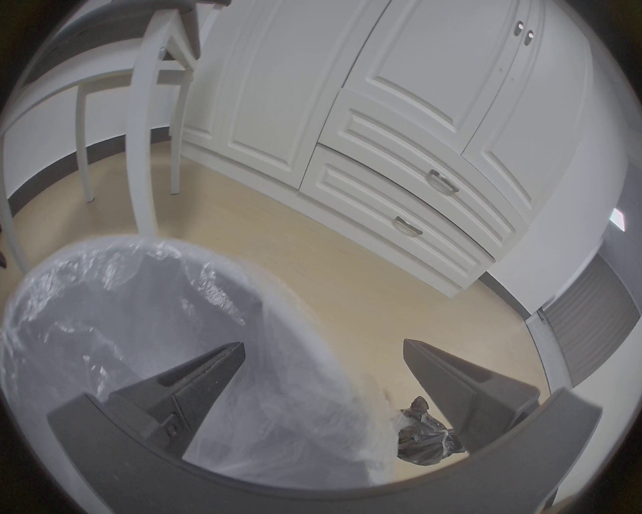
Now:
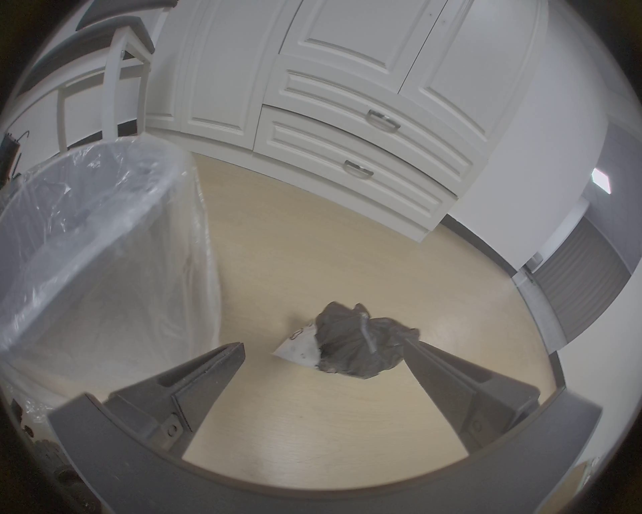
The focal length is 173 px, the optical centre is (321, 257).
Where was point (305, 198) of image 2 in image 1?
[350, 249]
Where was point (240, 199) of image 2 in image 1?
[287, 250]
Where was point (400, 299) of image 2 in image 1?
hidden
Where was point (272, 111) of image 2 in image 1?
[326, 152]
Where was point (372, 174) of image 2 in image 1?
[421, 233]
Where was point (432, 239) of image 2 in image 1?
[460, 291]
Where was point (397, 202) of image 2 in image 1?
[438, 261]
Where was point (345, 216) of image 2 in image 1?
[387, 271]
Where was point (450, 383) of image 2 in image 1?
on the gripper
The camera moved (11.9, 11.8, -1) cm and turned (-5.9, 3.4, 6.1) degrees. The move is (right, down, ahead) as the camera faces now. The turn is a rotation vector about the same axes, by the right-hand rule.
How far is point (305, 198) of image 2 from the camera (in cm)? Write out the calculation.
In image 1: (350, 249)
Lens distortion: small
Without the rotation = (350, 249) rotated by (5.9, -3.4, -6.1) degrees = (338, 229)
Parallax in x = 338 - 305 = 33 px
Pixels from centre = 338 - 321 = 17 px
Depth = (focal length × move right - pixels from centre × move ahead) / parallax = (173 × 11.9 - 17 × (-1)) / 33 = (2058.7 - (-17)) / 33 = 2075.7 / 33 = 62.9 cm
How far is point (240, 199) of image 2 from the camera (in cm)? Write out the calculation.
In image 1: (287, 250)
Lens distortion: too large to triangulate
Depth by eye ≈ 48.6 cm
